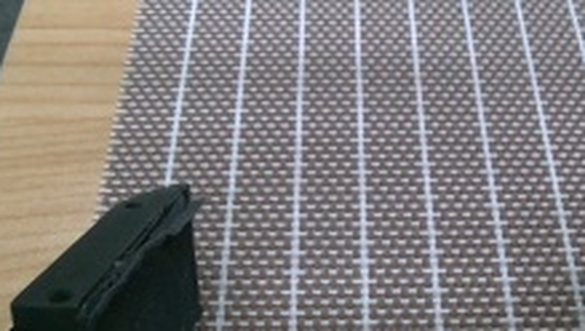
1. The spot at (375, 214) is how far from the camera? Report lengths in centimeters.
approximately 10.9 centimeters
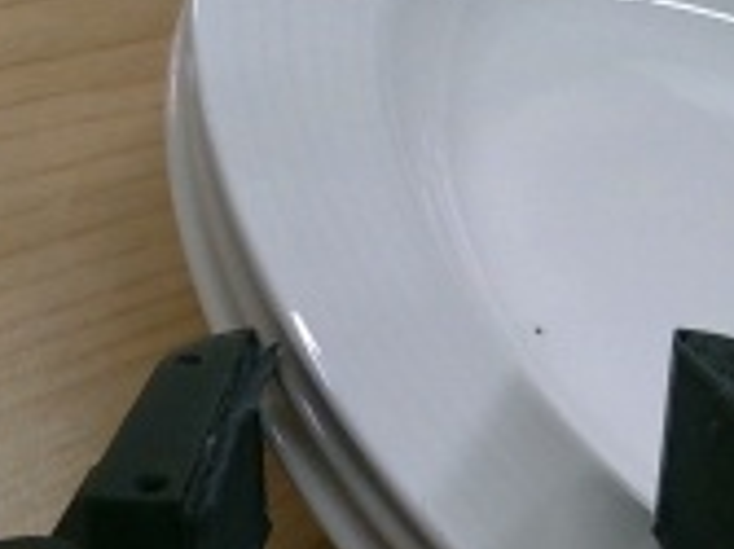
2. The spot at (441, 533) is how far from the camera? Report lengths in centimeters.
approximately 8.8 centimeters
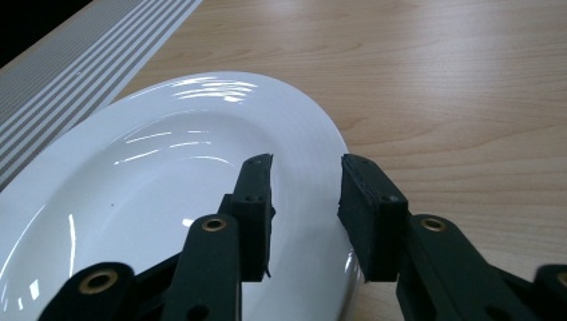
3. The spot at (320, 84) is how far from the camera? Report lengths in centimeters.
approximately 24.8 centimeters
